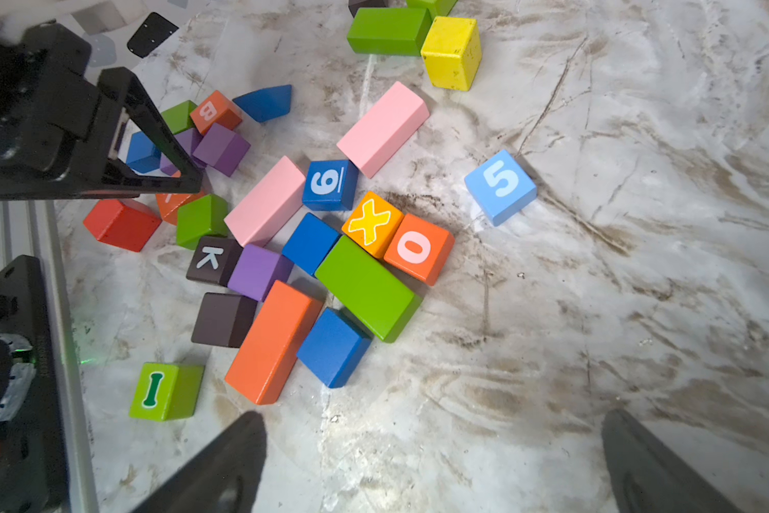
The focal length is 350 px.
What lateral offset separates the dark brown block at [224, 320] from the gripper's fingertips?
left by 0.130 m

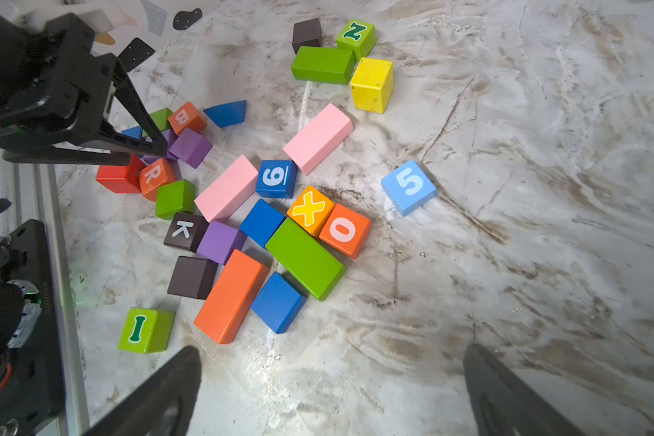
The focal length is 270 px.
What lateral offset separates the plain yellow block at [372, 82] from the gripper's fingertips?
right by 0.031 m

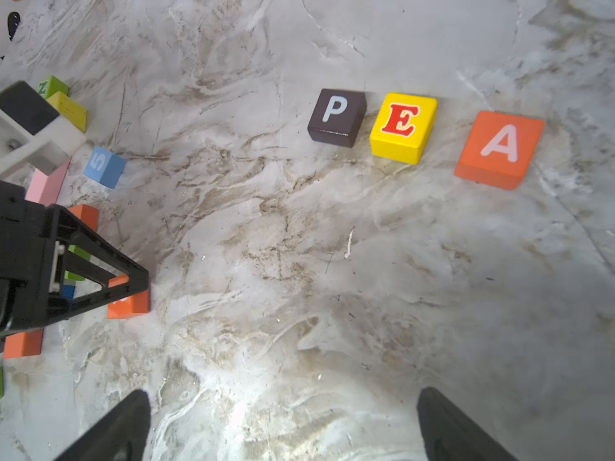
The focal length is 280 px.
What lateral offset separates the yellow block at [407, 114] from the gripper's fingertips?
right by 0.068 m

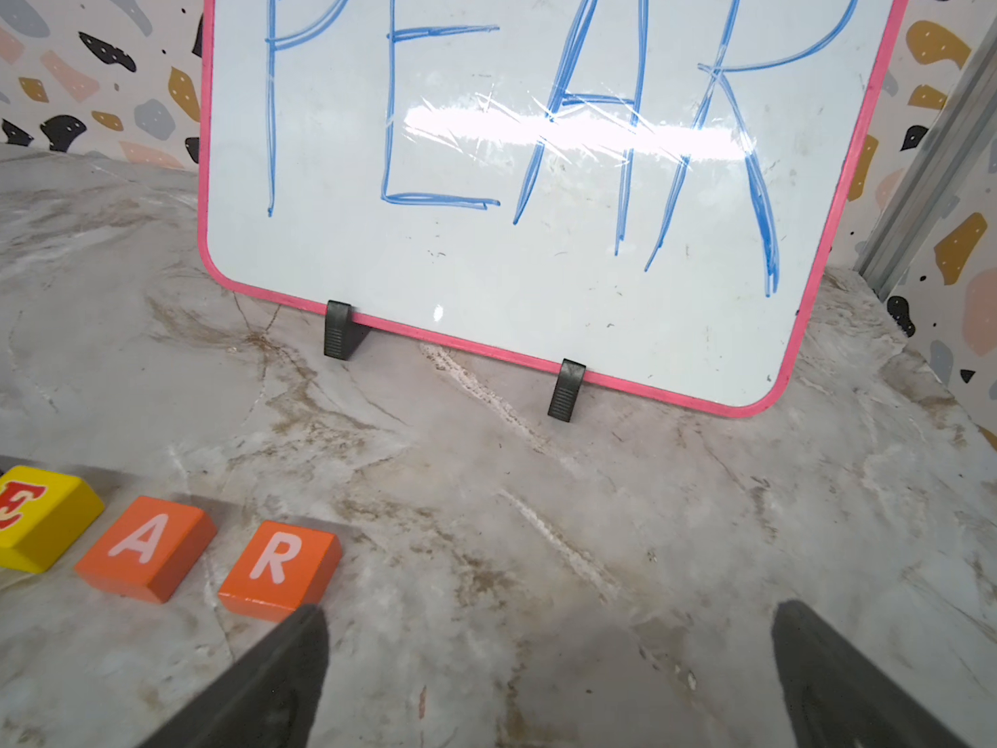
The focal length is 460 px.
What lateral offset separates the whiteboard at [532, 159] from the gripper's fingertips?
left by 0.013 m

